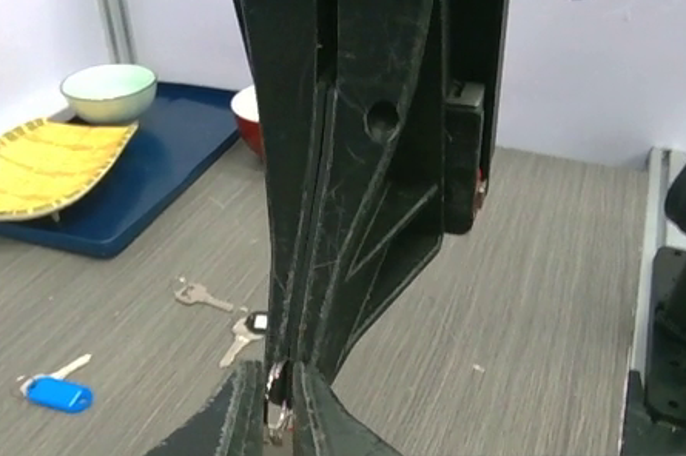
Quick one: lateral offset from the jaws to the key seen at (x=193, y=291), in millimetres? left by 74
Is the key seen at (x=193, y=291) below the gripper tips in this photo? no
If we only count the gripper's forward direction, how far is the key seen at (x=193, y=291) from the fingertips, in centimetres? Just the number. 24.6
